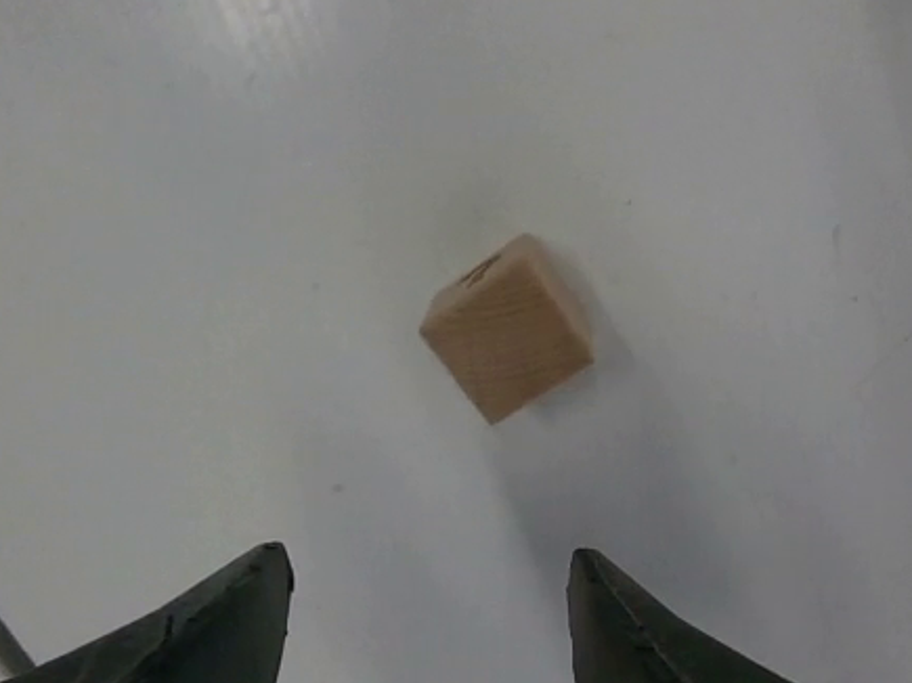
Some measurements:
To bring the tool in line with the cube at (506, 323), nudge it right.
The approach depth from the fingertips to the cube at (506, 323) is about 0.062 m.
